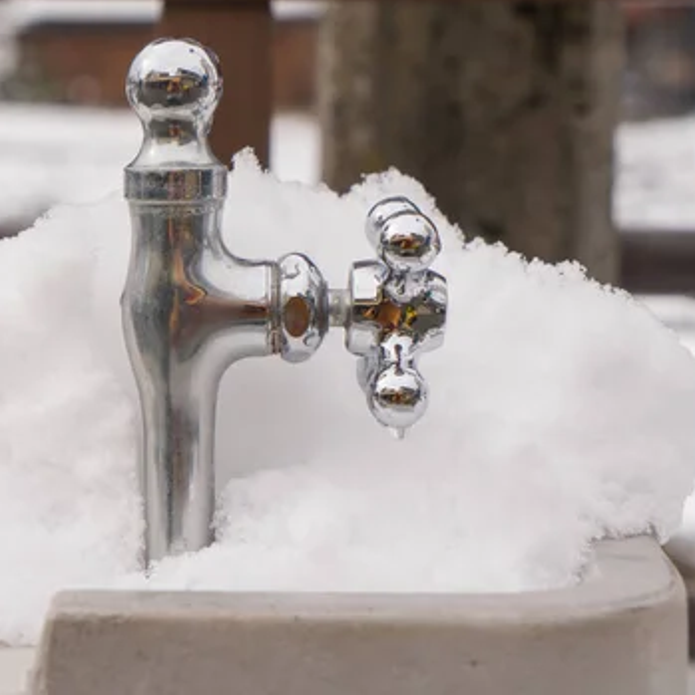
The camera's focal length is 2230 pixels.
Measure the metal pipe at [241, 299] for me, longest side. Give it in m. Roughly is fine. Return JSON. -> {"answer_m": 0.15}
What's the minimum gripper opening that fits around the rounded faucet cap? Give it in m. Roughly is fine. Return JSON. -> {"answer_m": 0.03}
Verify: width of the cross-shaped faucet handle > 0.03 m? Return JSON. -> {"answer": true}
